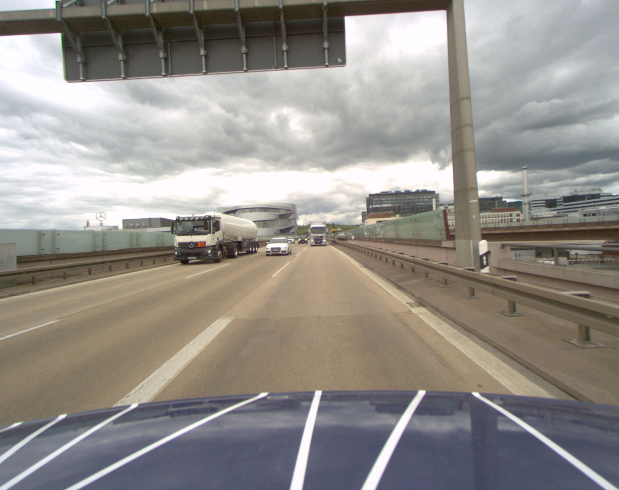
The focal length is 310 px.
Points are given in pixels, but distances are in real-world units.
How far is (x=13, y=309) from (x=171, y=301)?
397cm

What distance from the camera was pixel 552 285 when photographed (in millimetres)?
5155

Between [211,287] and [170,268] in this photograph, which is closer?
[211,287]

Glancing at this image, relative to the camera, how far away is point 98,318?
697cm

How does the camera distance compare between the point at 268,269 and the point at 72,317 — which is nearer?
the point at 72,317

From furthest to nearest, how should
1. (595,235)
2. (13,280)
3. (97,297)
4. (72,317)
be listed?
(595,235) > (13,280) > (97,297) > (72,317)

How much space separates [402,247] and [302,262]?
605 cm

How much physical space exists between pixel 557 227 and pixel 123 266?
3402 inches

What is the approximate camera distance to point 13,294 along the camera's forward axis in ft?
33.3

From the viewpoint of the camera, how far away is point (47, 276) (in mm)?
11357

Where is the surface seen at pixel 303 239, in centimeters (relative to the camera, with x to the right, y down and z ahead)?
(-114, -135, 6789)

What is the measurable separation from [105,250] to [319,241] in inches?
1284

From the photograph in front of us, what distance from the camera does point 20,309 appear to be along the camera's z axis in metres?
8.14

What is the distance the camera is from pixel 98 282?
12730 millimetres

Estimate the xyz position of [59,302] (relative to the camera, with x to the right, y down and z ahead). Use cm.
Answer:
(-706, 161, 896)

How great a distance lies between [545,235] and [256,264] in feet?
279

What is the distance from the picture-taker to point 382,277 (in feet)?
35.0

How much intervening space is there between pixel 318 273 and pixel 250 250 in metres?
15.5

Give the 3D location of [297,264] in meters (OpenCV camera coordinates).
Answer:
(-0.62, 1.08, 17.04)

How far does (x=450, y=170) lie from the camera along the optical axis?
824cm

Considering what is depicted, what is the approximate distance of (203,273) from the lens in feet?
47.0

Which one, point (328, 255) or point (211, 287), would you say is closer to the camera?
point (211, 287)

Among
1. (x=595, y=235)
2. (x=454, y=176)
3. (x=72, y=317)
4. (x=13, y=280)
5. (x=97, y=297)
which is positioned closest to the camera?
(x=72, y=317)
